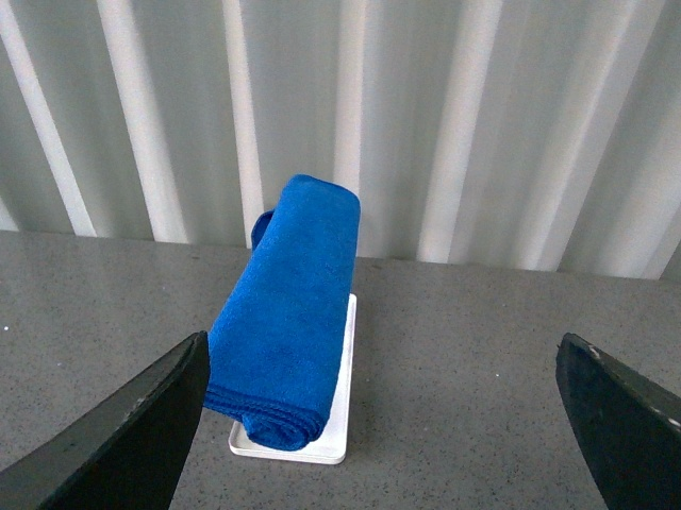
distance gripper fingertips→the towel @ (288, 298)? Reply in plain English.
Estimated at 24.5 cm.

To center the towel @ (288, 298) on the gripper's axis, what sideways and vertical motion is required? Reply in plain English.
Move the gripper 5.0 cm to the left and 12.7 cm down.

